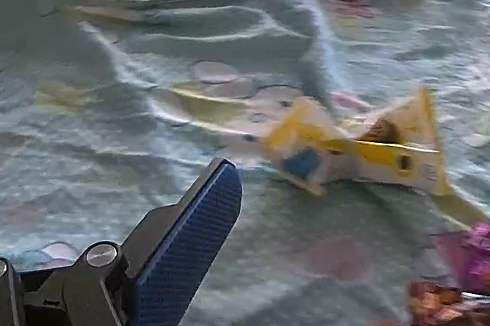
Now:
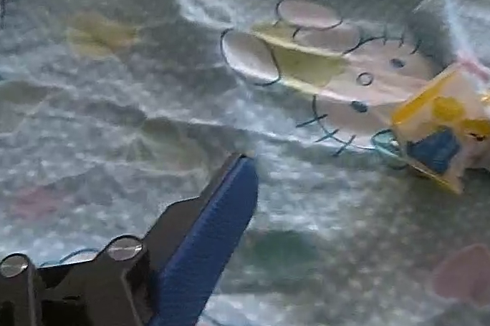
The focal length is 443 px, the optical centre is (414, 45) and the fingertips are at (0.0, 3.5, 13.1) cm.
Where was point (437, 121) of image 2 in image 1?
[301, 142]
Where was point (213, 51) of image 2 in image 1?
[141, 103]
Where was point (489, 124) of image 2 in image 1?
[344, 142]
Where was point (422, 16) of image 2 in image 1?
[306, 65]
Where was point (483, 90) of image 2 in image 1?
[349, 118]
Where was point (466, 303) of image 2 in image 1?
[330, 278]
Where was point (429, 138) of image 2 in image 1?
[297, 155]
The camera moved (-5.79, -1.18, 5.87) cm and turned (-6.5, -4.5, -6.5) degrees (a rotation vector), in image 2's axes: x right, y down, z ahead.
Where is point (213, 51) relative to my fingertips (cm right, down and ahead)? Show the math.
Match in image 1: (141, 103)
Lens distortion: too large to triangulate
Depth: about 18.5 cm
Right of the camera: about -9.1 cm
Down from the camera: about 0.3 cm
Offset = (right, down, depth) - fingertips = (-9.1, 0.3, 18.5) - (0.0, 3.5, 13.1) = (-9.1, -3.2, 5.4) cm
Between the fingers? no
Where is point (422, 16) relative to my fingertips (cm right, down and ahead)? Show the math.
Match in image 1: (306, 65)
Lens distortion: small
Without the rotation = (306, 65) rotated by (6.5, 4.5, 6.5) degrees = (343, 5)
Disparity in x = 343 - 422 = -79 px
Pixels from centre = 343 - 414 = -71 px
Depth = (focal length * move right - pixels from centre * move ahead) / disparity = (443 * (-5.79) - (-71) * 5.87) / (-79) = (-2564.97 - (-416.77)) / (-79) = -2148.2 / (-79) = 27.2 cm
Right of the camera = (x - centre x) * depth / focal length = (422 - 414) * 27.2 / 443 = 0.5 cm
Down from the camera = (y - centre y) * depth / focal length = (16 - 45) * 27.2 / 443 = -1.8 cm
Offset = (right, down, depth) - fingertips = (0.5, -1.8, 27.2) - (0.0, 3.5, 13.1) = (0.5, -5.3, 14.1) cm
Between the fingers? no
